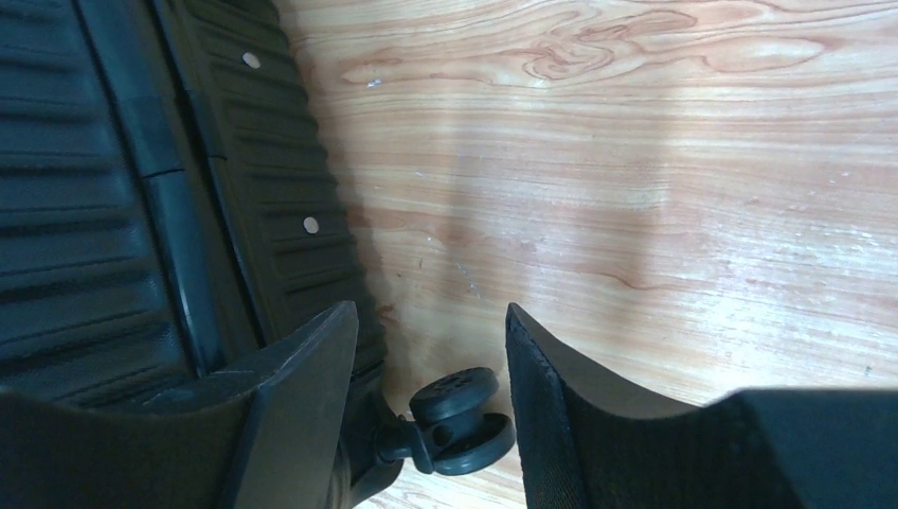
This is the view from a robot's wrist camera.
Based on this wrist cam shot, is the small black wheel @ (x=461, y=419) left of where the TCP is now?
(A) No
(B) Yes
Answer: (A)
In gripper-forward terms, how far away is the ribbed shell @ (x=127, y=191) from the tips?
(A) 0.057 meters
(B) 0.118 meters
Answer: (A)
Figure out whether the ribbed shell @ (x=127, y=191) lies left or right of the hand.
(A) left
(B) right
Answer: (A)
How much reach is still needed along the approach axis to get level with the small black wheel @ (x=461, y=419)?
Answer: 0.013 meters.
